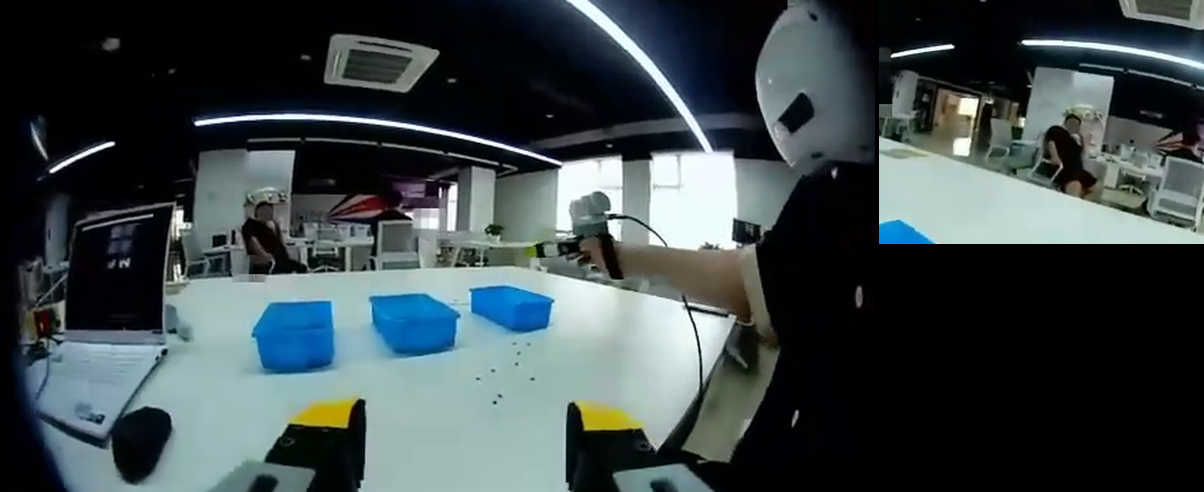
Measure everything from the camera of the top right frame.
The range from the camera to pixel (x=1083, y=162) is 2.99 m.
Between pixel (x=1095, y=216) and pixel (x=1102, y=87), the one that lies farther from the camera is pixel (x=1102, y=87).
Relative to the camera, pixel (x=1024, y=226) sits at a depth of 0.55 m.
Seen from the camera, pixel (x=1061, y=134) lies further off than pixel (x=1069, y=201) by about 2.02 m.
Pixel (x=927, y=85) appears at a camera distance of 4.35 m.
